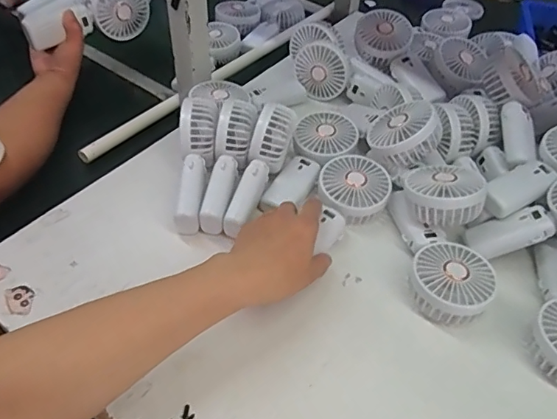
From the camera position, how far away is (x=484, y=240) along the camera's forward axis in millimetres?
571

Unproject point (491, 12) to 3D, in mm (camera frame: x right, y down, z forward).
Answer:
(536, -496, 1239)

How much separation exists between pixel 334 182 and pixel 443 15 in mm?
540

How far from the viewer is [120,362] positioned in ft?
1.180

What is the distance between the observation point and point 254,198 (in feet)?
1.906

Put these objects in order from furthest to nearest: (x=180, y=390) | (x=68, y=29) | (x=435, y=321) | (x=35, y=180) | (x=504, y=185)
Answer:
(x=68, y=29) → (x=35, y=180) → (x=504, y=185) → (x=435, y=321) → (x=180, y=390)

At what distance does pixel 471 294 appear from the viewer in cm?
50.1

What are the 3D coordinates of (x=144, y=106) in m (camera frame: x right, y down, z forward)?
(-0.207, -0.159, 0.761)

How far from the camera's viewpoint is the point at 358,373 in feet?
1.581

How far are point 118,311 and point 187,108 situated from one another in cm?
31.0

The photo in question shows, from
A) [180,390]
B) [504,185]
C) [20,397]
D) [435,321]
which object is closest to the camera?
[20,397]

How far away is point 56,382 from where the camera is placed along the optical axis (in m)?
0.335

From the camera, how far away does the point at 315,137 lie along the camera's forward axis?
663 millimetres

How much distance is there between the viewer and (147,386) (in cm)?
45.7

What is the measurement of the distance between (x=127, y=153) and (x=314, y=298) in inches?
13.61

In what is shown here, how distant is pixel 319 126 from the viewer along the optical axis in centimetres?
67.0

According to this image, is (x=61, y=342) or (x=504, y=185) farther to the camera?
(x=504, y=185)

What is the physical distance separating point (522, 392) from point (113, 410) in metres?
0.385

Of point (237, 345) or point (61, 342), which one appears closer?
point (61, 342)

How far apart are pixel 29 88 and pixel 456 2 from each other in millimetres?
947

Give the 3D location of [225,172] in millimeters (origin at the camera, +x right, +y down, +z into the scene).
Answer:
(-63, -44, 584)

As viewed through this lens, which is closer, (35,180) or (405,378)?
(405,378)

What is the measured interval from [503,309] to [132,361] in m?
0.395
